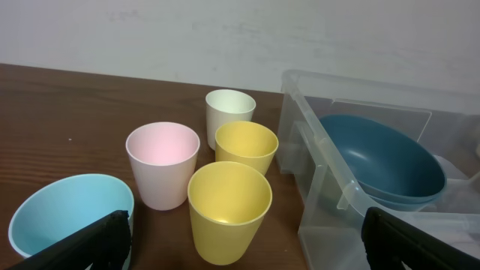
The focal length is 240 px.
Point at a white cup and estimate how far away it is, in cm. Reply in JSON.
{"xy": [230, 104], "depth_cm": 39.0}
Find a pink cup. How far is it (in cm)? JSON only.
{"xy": [162, 143], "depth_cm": 29.4}
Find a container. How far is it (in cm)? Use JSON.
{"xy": [433, 115], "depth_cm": 42.4}
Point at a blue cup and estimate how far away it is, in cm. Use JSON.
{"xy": [80, 198], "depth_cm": 20.8}
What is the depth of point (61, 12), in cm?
48.6
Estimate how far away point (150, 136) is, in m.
0.28
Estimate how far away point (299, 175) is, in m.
0.35
